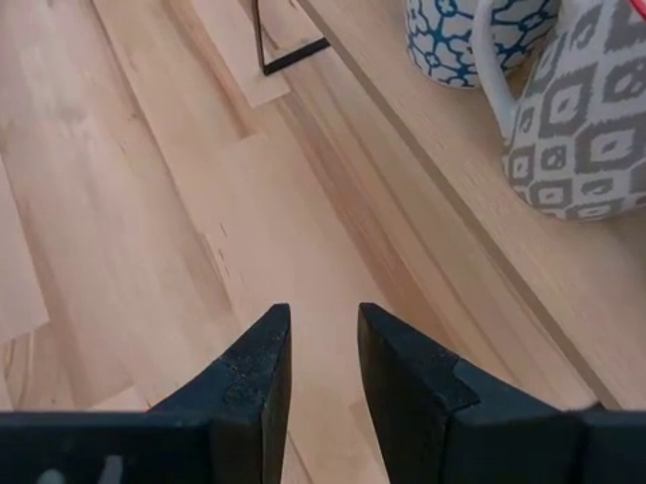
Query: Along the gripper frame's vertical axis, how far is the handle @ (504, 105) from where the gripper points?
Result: 4.7 cm up.
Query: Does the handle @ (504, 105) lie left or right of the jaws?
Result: Right.
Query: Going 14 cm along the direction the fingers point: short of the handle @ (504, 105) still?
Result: No.
